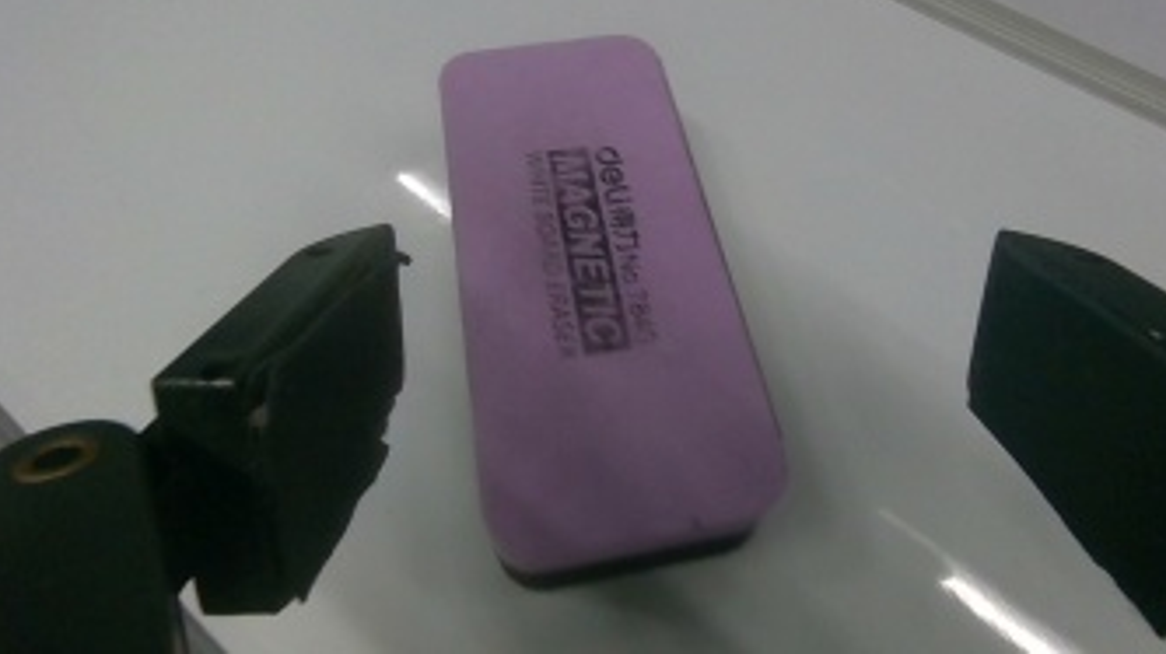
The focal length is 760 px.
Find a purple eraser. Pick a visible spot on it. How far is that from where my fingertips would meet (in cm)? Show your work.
Where the fingertips would meet: at (671, 278), depth ≈ 11.2 cm
Purple eraser: at (625, 424), depth ≈ 12.7 cm
Forward = object depth - fingertip depth = 12.7 - 11.2 = 1.5 cm
Right of the fingertips ≈ -0.7 cm
Down from the fingertips ≈ 2.5 cm
Total distance = √(forward² + right² + down²) = √(1.5² + (-0.7)² + 2.5²) = 3.0 cm
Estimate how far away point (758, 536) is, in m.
0.145
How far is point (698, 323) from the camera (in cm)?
13.8
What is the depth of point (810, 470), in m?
0.152
